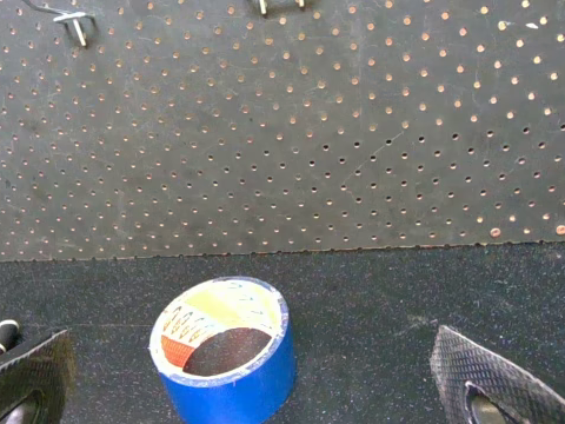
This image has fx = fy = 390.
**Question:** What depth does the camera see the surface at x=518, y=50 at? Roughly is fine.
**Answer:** Its depth is about 29cm.

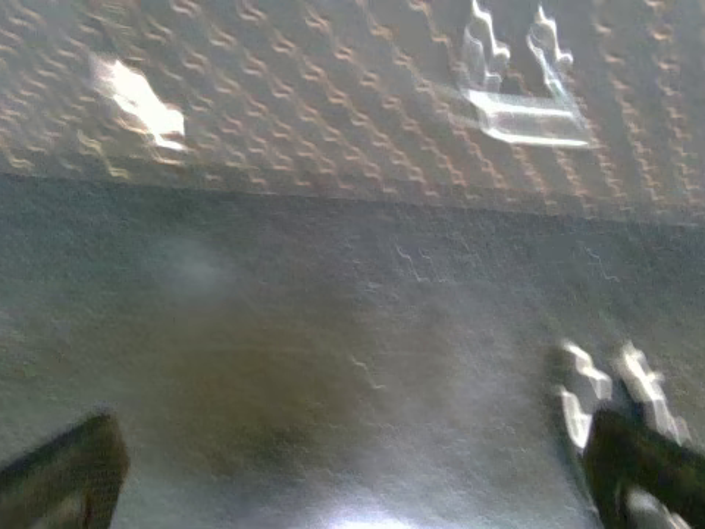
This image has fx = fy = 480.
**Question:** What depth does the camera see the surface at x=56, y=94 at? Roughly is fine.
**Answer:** Its depth is about 22cm.

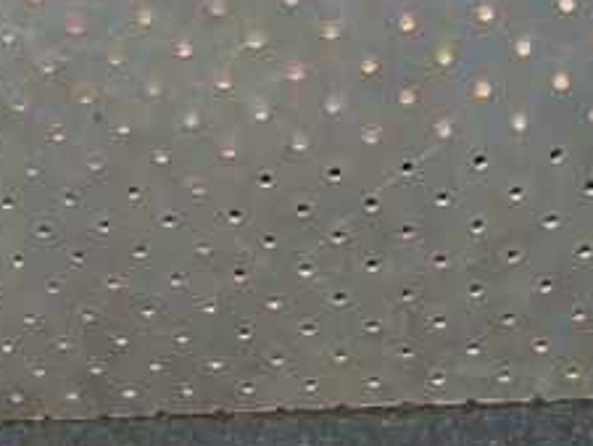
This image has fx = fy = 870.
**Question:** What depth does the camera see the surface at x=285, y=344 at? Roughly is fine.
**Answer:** Its depth is about 36cm.

